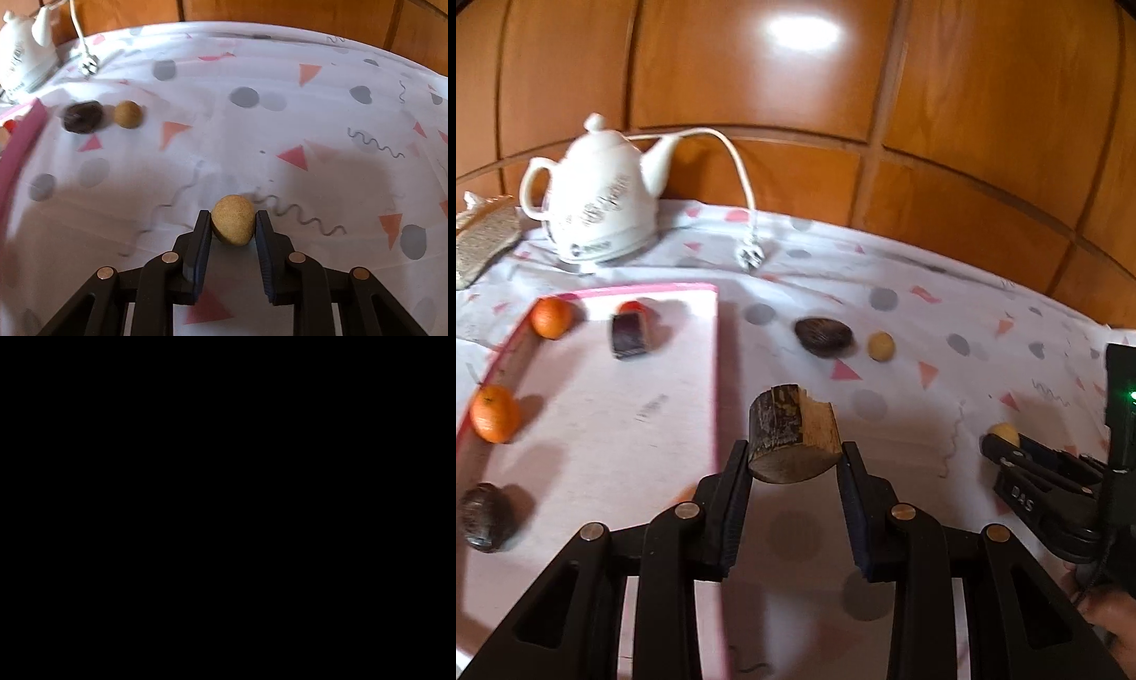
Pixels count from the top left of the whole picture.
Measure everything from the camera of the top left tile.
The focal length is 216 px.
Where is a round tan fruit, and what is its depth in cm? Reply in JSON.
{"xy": [233, 224], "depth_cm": 10.7}
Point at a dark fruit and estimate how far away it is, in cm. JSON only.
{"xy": [82, 117], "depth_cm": 15.9}
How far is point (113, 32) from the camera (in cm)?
30.5
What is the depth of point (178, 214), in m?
0.132
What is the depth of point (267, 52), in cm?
27.1
